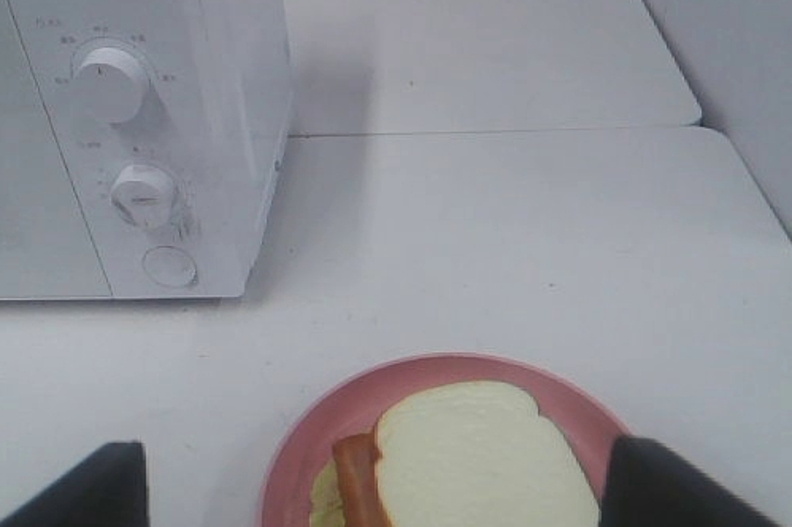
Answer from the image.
Query: A point one quarter of the way from the round door button near (111, 83) toward the sandwich lies on which side of the round door button near (111, 83), right or left? Return JSON.
Result: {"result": "right"}
Query: In top-left-origin pixel coordinates, is the y of the round door button near (111, 83) minus the y of the sandwich negative or positive? Return JSON.
Result: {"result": "negative"}
Query: To get the sandwich sliding toward the round door button near (111, 83), which side of it do I hit, left or right, camera view? Return JSON.
Result: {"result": "right"}
Query: Suppose the photo is turned upside down. Does the round door button near (111, 83) end up nearer the bottom than the sandwich? Return JSON.
Result: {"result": "yes"}
